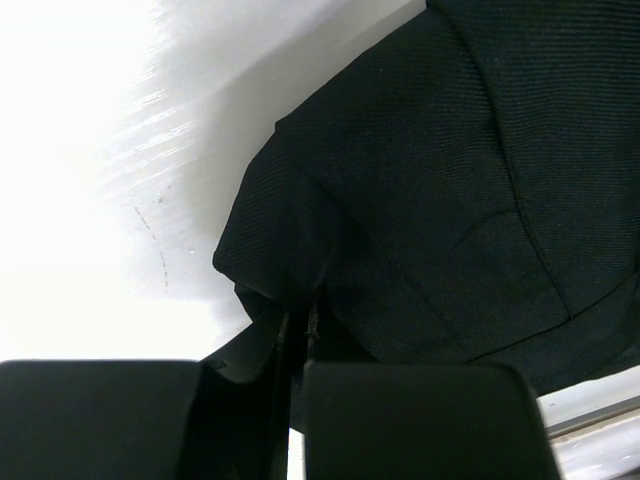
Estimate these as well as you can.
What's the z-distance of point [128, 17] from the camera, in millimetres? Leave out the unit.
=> 84
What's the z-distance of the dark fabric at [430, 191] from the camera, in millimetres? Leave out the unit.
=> 131
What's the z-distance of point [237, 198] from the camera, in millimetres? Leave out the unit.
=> 118
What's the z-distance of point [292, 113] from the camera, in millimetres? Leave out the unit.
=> 105
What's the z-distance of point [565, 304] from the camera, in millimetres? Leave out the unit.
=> 186
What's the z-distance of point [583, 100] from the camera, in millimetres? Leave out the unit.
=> 121
